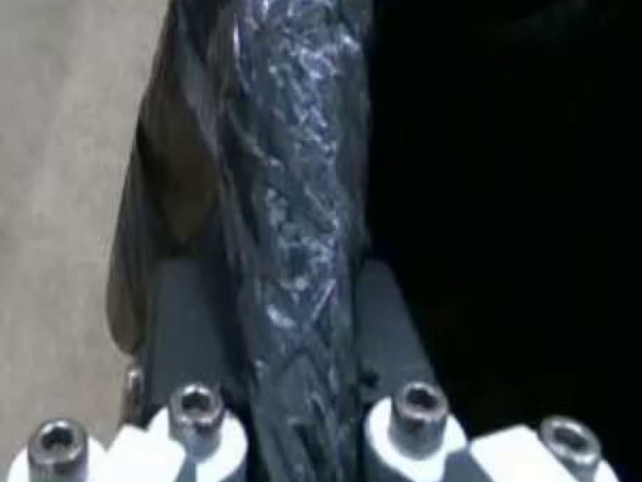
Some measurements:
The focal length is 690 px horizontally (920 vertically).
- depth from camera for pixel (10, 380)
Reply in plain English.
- Depth: 0.528 metres.
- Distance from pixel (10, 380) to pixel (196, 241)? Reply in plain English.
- Just about 0.474 metres.
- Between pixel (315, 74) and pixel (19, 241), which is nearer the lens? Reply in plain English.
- Looks like pixel (315, 74).
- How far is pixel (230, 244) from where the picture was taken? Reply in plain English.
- Its depth is about 0.102 metres.
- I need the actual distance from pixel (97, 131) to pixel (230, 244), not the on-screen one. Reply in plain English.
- Estimated: 0.648 metres.
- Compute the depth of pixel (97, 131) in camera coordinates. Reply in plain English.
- Close to 0.705 metres.
